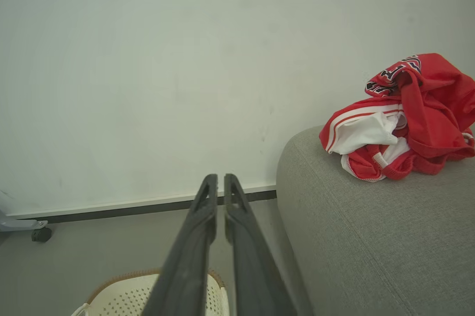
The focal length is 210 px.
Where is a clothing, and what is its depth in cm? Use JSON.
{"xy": [408, 119], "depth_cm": 28.3}
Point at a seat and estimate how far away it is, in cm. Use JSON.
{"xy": [386, 236], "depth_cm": 25.5}
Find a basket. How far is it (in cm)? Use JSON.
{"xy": [131, 294], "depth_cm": 49.2}
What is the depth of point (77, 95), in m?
0.611
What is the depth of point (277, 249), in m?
0.633
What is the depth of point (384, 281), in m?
0.231
